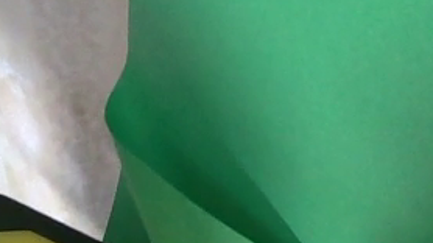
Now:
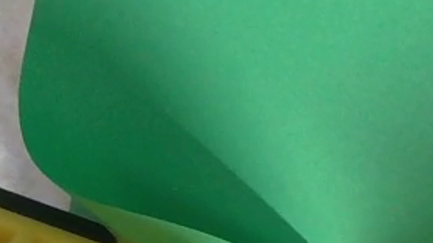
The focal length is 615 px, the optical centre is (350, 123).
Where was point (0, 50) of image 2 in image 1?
[65, 83]
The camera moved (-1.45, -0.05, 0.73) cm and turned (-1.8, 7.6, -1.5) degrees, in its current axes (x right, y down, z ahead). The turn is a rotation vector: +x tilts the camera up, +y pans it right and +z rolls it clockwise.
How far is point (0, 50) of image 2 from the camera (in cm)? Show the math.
Same point in image 1: (65, 83)
Lens distortion: small
Without the rotation = (65, 83) rotated by (1.8, -7.6, 1.5) degrees = (-41, 51)
Disparity in x = -41 − 0 = -41 px
Pixels from centre = -41 − 350 = -391 px
Depth = (focal length × move right − pixels from centre × move ahead) ÷ disparity = (615 × (-1.45) − (-391) × 0.73) ÷ (-41) = (-891.75 − (-285.43)) ÷ (-41) = -606.32 ÷ (-41) = 14.8 cm
